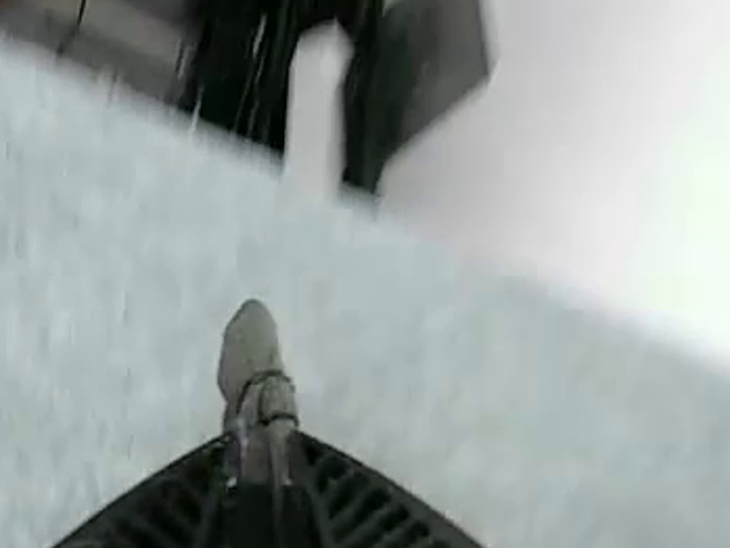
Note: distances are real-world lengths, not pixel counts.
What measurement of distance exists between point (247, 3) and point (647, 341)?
3.444ft

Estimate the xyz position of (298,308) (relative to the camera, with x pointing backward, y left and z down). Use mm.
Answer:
(-494, 35, 18)

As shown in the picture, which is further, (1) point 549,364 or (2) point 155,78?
(2) point 155,78

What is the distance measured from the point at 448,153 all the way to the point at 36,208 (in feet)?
2.379

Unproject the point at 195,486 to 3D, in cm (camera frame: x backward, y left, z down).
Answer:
(-11.9, 2.2, 2.7)

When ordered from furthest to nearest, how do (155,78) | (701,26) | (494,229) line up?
(155,78) > (494,229) > (701,26)

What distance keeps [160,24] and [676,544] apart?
117.9cm

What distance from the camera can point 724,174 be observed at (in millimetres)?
810

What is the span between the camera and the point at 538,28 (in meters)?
1.028

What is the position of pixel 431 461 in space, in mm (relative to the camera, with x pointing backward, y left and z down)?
(-491, -34, 97)

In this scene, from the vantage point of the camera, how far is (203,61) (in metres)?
1.436

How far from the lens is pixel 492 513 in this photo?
1.622ft

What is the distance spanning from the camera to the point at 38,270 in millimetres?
423

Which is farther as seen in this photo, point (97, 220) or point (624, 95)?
point (624, 95)

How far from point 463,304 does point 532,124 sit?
490 mm

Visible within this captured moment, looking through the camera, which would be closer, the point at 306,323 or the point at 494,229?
the point at 306,323

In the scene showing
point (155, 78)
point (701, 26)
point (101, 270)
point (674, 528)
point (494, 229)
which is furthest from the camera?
point (155, 78)

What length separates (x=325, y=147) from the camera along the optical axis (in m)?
1.275

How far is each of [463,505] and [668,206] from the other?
45.5 centimetres

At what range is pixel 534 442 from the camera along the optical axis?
21.06 inches

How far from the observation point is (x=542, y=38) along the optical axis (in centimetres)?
101.9

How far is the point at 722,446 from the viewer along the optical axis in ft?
2.024

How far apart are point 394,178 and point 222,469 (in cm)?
108.5
